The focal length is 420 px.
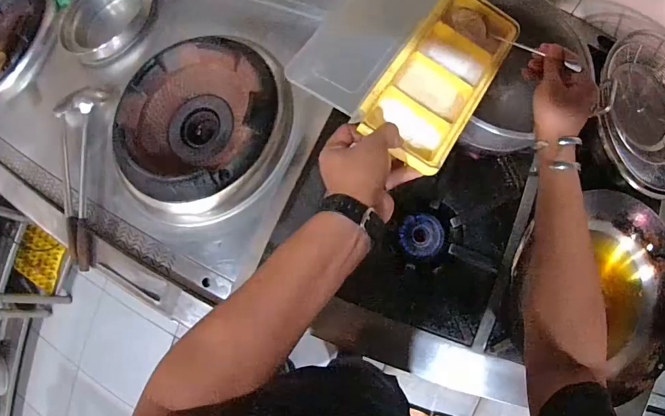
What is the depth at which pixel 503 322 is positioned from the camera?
66.5cm

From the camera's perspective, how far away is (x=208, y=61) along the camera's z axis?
0.870m

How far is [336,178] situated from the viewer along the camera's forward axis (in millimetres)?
401

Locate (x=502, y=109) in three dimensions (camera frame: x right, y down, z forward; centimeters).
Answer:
(30.6, -18.0, 70.1)

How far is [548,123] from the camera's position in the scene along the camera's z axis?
415 mm

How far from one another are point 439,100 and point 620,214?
414mm

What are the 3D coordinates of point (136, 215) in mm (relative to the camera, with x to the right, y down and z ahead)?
(-433, 16, 848)

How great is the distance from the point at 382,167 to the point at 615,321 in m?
0.593

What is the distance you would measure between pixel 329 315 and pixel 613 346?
544mm

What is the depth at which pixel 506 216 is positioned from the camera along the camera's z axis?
2.333ft

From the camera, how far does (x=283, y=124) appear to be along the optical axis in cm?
85.5

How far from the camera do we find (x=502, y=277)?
2.276ft

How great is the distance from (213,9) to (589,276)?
97.4 cm

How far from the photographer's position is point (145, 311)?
1.438 m

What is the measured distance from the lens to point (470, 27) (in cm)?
49.2

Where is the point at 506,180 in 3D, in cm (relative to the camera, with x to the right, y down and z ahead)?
(31.5, -5.0, 70.9)

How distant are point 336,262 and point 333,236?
24 millimetres

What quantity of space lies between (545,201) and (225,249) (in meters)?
0.613
